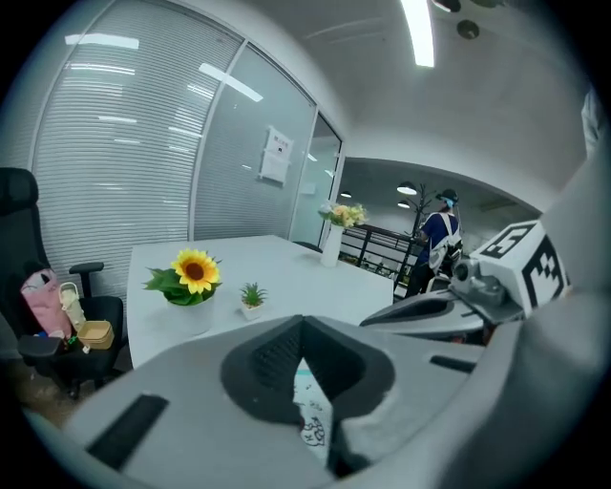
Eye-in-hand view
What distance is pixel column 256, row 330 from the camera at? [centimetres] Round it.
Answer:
8
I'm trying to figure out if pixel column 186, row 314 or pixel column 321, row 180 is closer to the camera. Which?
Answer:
pixel column 186, row 314
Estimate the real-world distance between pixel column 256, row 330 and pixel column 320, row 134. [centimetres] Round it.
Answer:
225
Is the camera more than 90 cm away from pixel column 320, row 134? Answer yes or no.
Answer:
yes
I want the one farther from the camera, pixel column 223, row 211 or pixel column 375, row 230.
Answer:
pixel column 375, row 230
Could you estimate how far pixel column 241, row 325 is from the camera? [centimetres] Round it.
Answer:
30
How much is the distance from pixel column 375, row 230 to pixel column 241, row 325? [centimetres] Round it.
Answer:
249
